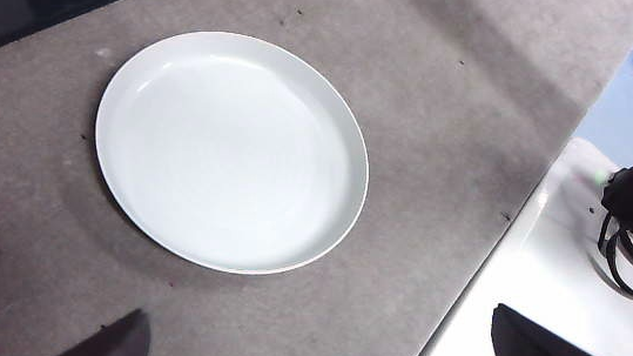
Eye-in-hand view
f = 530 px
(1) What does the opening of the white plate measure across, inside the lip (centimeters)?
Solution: approx. 18 cm
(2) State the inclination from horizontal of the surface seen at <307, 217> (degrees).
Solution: approx. 5°
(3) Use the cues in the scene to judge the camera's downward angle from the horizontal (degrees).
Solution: approx. 55°
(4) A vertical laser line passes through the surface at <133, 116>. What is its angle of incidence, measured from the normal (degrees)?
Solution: approx. 19°
